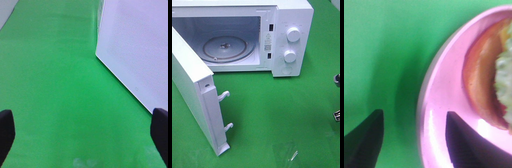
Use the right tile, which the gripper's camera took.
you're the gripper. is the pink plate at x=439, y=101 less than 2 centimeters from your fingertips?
nope
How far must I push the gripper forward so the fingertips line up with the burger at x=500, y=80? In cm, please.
Close to 2.1 centimeters.
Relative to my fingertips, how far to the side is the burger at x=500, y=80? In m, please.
Just about 0.064 meters to the right.
